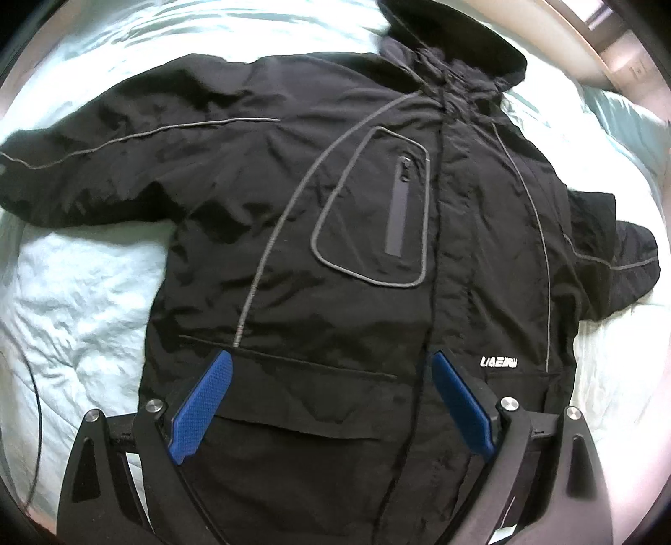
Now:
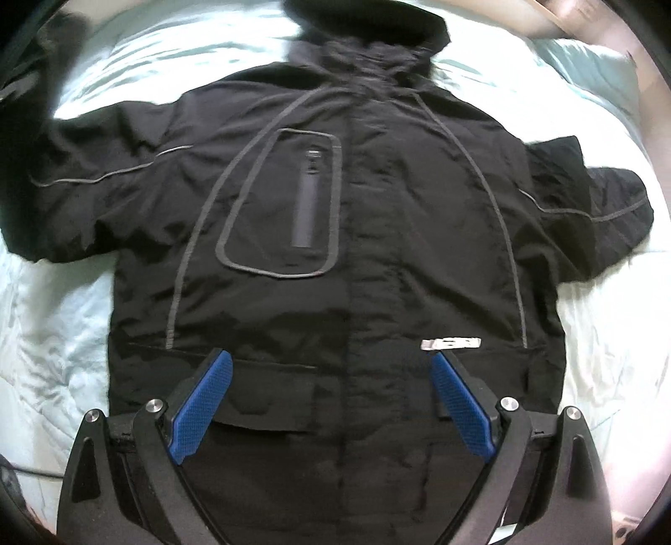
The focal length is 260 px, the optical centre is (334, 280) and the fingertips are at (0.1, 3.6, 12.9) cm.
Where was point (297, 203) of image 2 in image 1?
[391, 208]
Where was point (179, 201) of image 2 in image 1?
[265, 178]
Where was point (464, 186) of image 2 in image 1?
[523, 222]
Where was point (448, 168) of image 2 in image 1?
[513, 202]
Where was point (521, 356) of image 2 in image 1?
[542, 379]
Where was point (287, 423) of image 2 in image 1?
[363, 430]
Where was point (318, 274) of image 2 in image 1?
[410, 286]
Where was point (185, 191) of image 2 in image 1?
[273, 169]
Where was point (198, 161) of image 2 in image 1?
[288, 139]
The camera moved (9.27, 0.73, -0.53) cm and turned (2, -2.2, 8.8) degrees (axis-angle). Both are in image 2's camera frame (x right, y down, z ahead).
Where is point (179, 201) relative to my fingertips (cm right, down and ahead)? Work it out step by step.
Match in image 1: (265, 178)
Lens distortion: too large to triangulate
Depth by eye ~ 22.4 cm
Right of the camera ~ -16.0 cm
Down from the camera ~ -8.2 cm
Offset = (right, down, depth) - fingertips = (-16.0, -8.2, 22.4) - (0.1, 3.6, 12.9) = (-16.1, -11.8, 9.5) cm
Between the fingers? no
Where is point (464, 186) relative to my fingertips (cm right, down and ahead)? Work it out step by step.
Match in image 1: (523, 222)
Lens distortion: too large to triangulate
Depth by eye ~ 27.3 cm
Right of the camera ~ 15.9 cm
Down from the camera ~ -11.5 cm
Offset = (right, down, depth) - fingertips = (15.9, -11.5, 27.3) - (0.1, 3.6, 12.9) = (15.8, -15.1, 14.4) cm
Between the fingers? no
